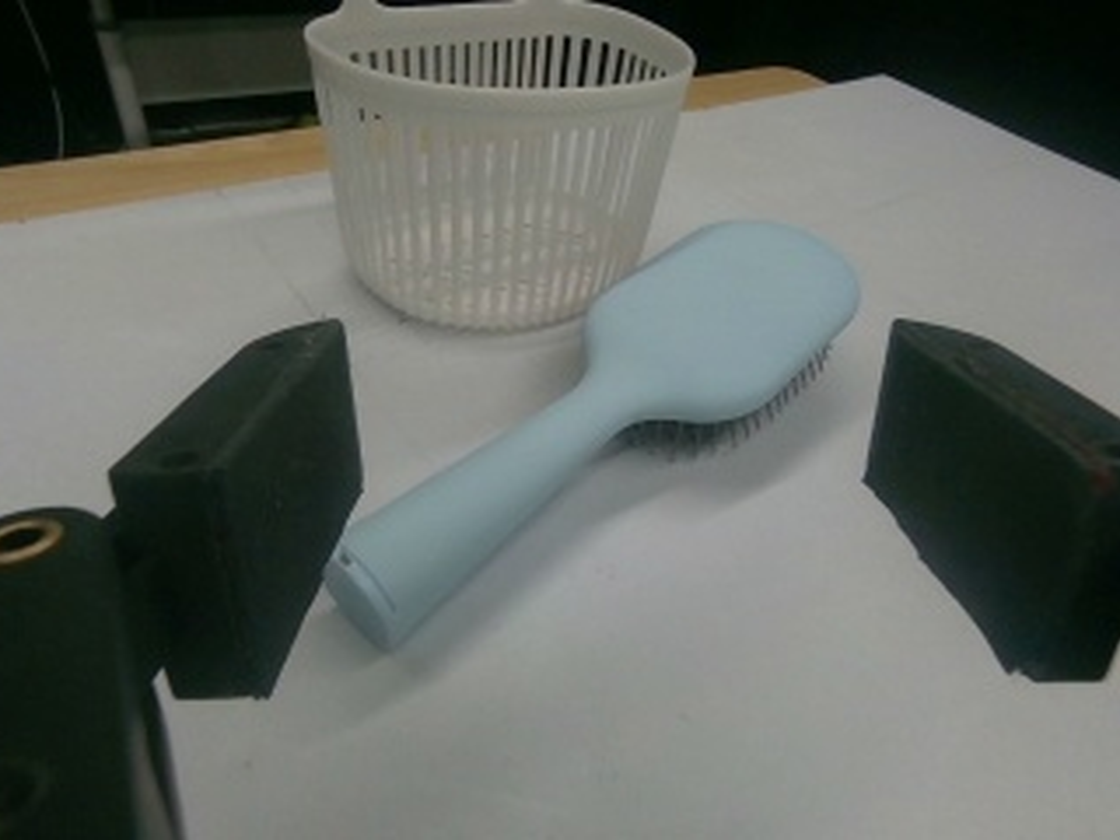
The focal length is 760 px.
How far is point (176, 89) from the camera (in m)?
1.45
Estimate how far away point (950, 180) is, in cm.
48.7
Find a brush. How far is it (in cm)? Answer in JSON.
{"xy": [708, 334], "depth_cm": 25.0}
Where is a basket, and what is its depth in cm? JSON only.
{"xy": [502, 103], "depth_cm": 23.2}
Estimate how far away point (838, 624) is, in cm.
21.6
